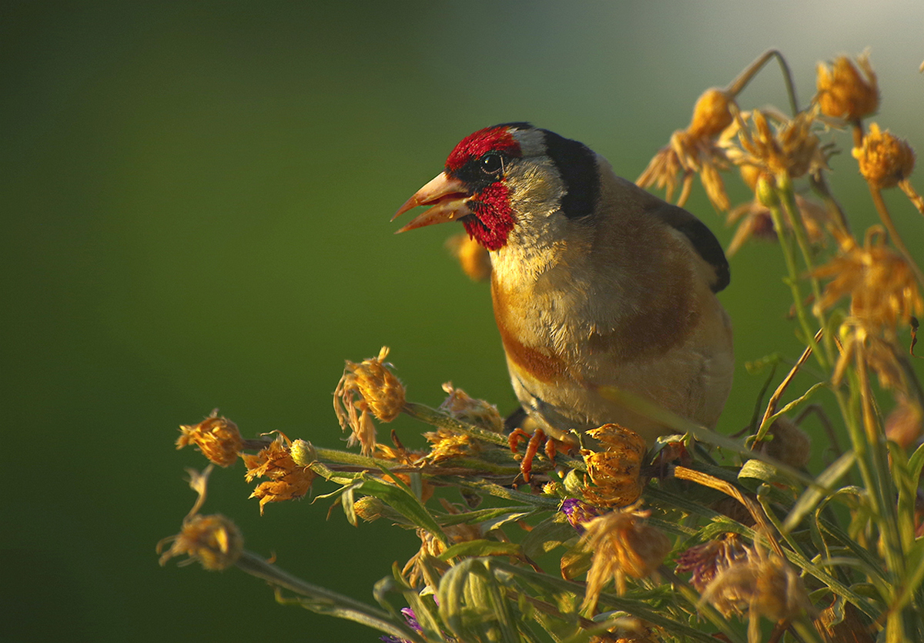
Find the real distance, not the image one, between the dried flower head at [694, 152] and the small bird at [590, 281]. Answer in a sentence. From the dried flower head at [694, 152] to the small bird at [590, 281] it is 3.4cm.
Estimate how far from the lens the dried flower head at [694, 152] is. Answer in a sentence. By my estimate, the dried flower head at [694, 152] is 19.2cm from the camera.
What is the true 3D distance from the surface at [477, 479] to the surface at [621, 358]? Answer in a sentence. Taking depth into account, the surface at [477, 479] and the surface at [621, 358] are 6.4cm apart.
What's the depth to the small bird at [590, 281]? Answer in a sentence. From where the picture was taken, the small bird at [590, 281] is about 21.6cm away.
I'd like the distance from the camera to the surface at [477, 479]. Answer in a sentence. Along the camera's viewing axis, the surface at [477, 479] is 15.5cm out.
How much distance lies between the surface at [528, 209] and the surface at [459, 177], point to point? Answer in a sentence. From the surface at [528, 209] to the surface at [459, 177] it is 1.6cm.
